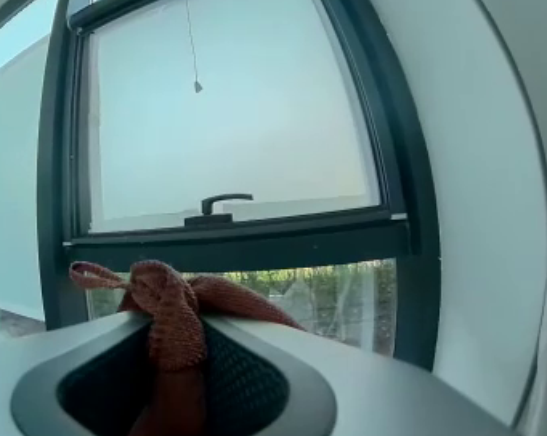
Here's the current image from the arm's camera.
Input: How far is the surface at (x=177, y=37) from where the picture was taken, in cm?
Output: The camera is 42.1 centimeters from the surface at (x=177, y=37).
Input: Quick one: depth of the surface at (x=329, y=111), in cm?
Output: About 45.9 centimeters from the camera.
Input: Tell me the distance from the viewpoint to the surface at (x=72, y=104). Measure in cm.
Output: Approximately 38.4 centimeters.
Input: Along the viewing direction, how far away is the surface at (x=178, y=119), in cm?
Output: Roughly 43.3 centimeters.
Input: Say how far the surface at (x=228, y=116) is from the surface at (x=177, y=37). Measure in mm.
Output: Around 229 millimeters.
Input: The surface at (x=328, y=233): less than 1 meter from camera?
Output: yes
